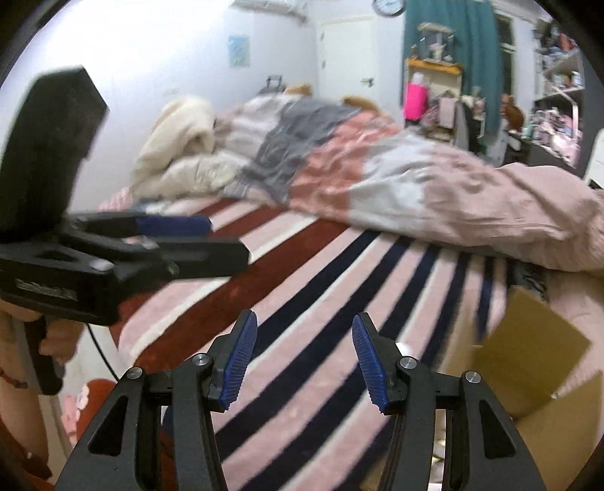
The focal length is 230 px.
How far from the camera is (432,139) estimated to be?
78.52 inches

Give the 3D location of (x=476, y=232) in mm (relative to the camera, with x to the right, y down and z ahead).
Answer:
(329, -46, 344)

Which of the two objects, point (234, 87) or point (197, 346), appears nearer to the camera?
point (197, 346)

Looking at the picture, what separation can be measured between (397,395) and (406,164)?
1.611 ft

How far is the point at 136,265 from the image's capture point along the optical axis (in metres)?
0.08

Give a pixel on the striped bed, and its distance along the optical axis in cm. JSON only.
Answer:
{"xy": [321, 302], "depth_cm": 34.5}

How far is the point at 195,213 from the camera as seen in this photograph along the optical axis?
55.6 centimetres

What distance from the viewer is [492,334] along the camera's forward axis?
0.15 meters

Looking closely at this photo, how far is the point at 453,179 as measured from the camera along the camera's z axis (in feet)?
1.24

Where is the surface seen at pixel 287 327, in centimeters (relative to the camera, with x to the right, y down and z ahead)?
(-1.8, 9.7, 31.3)

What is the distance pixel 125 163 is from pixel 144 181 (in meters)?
1.42

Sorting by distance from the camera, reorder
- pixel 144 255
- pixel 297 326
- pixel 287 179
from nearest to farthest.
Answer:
pixel 144 255 → pixel 297 326 → pixel 287 179

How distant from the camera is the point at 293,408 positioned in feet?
0.74

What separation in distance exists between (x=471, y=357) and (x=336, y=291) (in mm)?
230

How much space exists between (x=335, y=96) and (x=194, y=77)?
1.93m

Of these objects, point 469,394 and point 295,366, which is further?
point 295,366

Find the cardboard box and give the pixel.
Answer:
(529,351)

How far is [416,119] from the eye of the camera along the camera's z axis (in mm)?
1894

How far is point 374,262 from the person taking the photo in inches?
16.19
